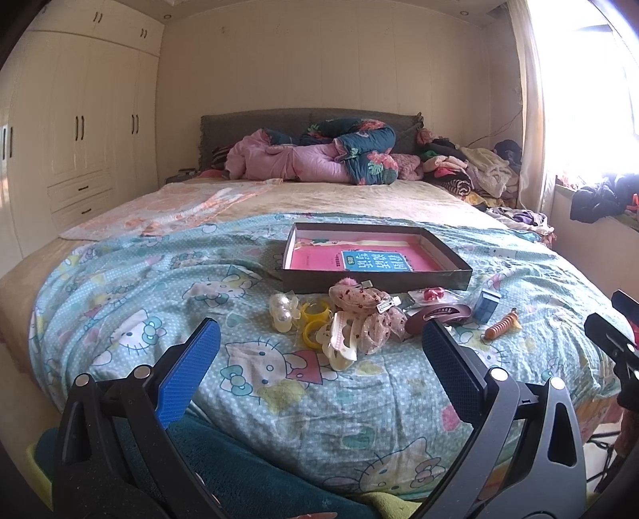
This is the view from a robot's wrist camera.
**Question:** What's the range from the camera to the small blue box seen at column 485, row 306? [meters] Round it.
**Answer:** 0.28 m.

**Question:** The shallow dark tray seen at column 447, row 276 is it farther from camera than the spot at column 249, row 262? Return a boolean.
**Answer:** False

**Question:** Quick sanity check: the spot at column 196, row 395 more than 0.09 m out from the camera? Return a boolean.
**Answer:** True

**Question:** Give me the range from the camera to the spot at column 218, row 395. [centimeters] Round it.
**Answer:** 20 cm.

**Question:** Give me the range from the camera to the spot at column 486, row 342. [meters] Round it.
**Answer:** 0.25 m.

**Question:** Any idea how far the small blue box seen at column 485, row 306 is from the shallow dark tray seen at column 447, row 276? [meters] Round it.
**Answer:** 0.08 m.

